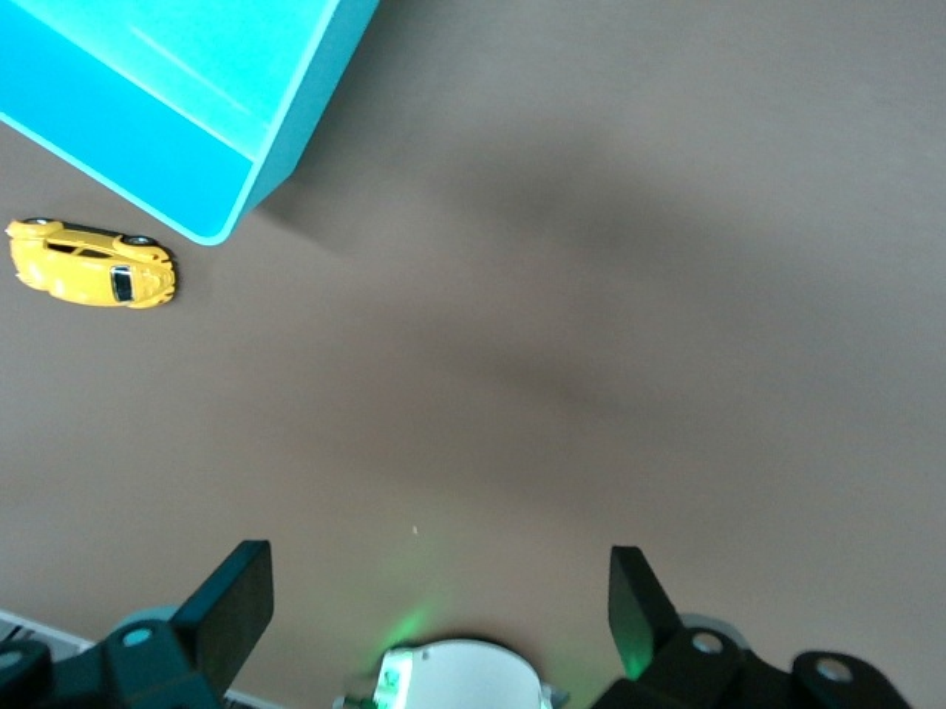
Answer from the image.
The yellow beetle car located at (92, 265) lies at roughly 363 mm from the camera.
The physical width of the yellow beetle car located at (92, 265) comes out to 52 mm.
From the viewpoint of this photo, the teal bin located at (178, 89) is 334 mm away.
